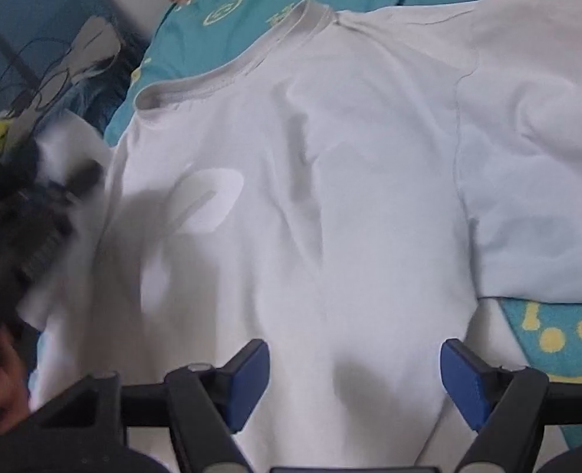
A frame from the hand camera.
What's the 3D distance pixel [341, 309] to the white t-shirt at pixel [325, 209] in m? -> About 0.063 m.
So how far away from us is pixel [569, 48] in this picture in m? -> About 0.190 m.
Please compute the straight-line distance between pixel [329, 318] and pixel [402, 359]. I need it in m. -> About 0.046 m.
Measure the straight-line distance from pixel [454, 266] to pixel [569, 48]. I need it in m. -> About 0.142 m.
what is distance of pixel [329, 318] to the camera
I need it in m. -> About 0.213 m.
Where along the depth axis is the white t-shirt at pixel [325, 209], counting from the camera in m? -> About 0.247 m.
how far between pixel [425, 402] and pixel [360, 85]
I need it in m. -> About 0.235 m.
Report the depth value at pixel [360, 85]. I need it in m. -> About 0.313 m.
